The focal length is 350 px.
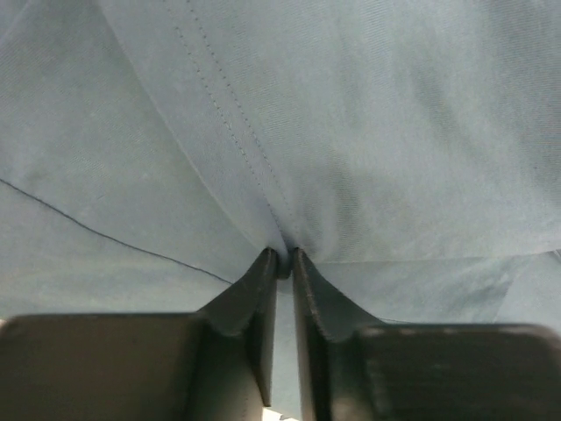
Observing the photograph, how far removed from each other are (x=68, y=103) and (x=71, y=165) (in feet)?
0.078

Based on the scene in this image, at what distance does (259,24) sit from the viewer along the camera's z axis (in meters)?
0.113

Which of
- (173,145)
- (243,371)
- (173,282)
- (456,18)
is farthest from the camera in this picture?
(173,282)

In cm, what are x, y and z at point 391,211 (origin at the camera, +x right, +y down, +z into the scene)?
(4.3, -0.2, 14.2)

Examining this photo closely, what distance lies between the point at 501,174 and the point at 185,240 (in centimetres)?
13.0

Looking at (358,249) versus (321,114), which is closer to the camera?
(321,114)

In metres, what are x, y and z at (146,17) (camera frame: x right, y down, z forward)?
(-0.046, -0.065, 0.112)

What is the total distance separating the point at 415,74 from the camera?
11.9 centimetres

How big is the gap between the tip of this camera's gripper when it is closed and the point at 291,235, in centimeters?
1.0

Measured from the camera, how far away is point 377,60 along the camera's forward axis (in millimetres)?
118

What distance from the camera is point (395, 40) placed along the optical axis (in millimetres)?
115

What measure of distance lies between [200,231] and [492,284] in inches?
5.39

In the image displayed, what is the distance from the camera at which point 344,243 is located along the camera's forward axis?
0.150m

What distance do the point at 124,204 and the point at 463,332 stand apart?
0.445 ft

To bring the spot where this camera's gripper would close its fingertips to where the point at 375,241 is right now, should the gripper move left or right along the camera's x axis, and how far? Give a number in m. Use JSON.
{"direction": "right", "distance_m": 0.039}

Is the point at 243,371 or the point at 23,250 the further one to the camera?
the point at 23,250

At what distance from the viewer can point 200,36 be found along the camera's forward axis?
0.378ft

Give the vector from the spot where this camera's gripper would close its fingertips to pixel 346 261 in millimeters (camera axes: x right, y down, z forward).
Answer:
(28, 3, 7)

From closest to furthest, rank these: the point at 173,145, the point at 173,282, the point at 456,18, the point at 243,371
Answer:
the point at 243,371
the point at 456,18
the point at 173,145
the point at 173,282

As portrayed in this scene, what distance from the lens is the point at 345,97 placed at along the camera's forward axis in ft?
0.406

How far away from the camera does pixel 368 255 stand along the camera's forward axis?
0.154 m

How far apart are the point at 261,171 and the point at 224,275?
2.01 inches

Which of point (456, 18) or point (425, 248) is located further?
point (425, 248)

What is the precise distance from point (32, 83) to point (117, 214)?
0.178 feet

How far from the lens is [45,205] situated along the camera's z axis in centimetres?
13.8

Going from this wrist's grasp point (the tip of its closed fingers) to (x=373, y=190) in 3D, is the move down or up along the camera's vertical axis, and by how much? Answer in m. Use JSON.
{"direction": "up", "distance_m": 0.028}

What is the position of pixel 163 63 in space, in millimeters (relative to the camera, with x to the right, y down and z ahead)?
(-43, -53, 119)
